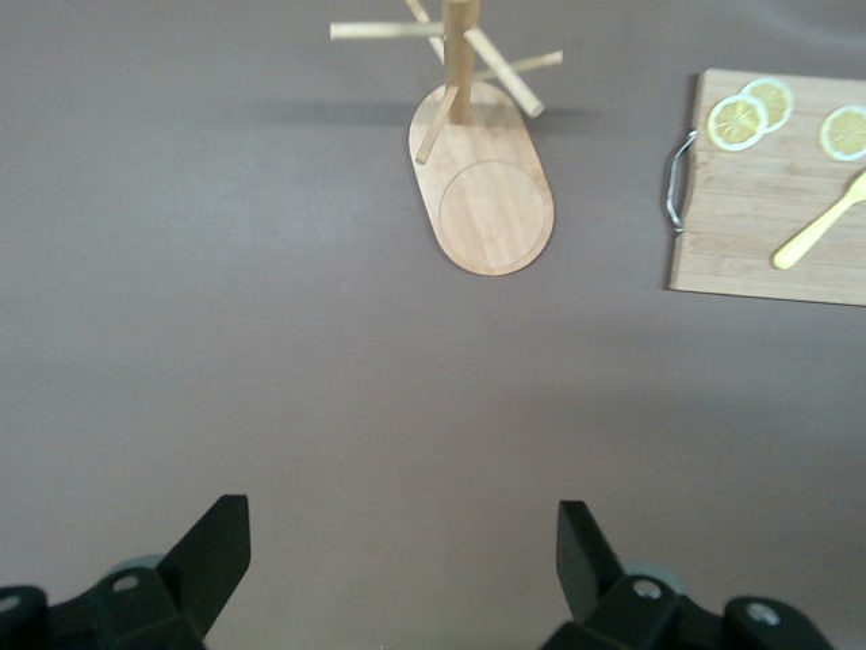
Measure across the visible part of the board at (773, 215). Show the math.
True size ~ 23.8 cm
Edge pixels: (767, 297), (785, 76)
Size in pixels = sqrt((785 - 767)**2 + (297 - 76)**2) = 222 px
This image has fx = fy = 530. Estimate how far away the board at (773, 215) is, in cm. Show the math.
Distance from the camera = focal length * true size / size in pixels = 530 * 23.8 / 222 = 56.8 cm
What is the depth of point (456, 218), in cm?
59.5
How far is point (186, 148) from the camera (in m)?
0.598
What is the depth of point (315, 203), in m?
0.604
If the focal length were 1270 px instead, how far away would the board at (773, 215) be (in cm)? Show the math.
Distance from the camera = focal length * true size / size in pixels = 1270 * 23.8 / 222 = 136.2 cm
